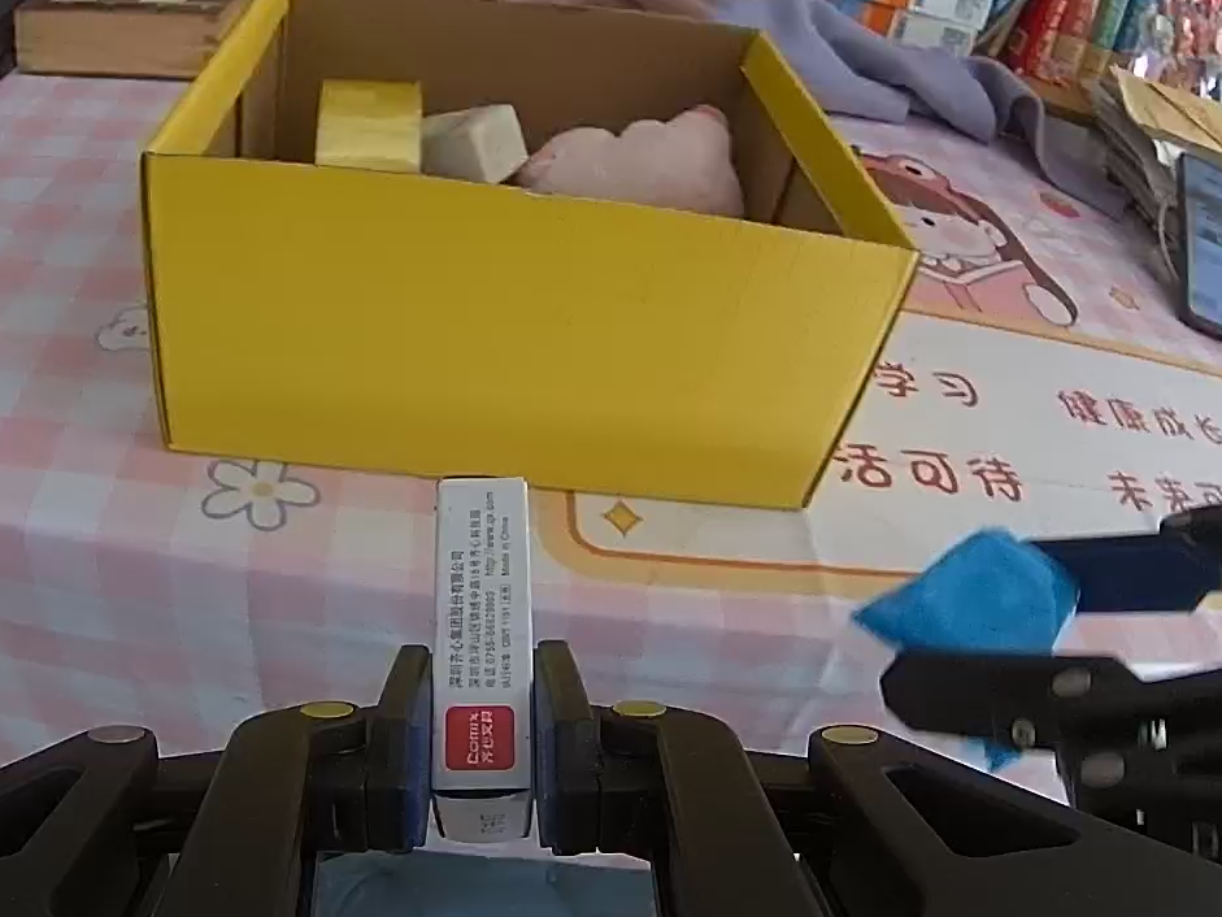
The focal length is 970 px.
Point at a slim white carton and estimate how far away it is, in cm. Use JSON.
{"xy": [481, 642], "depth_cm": 13.4}
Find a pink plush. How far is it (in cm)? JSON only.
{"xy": [640, 161], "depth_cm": 42.0}
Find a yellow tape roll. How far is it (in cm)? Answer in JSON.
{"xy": [370, 122], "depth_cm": 37.9}
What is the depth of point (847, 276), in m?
0.286
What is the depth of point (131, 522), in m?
0.309
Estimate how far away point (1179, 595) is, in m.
0.174
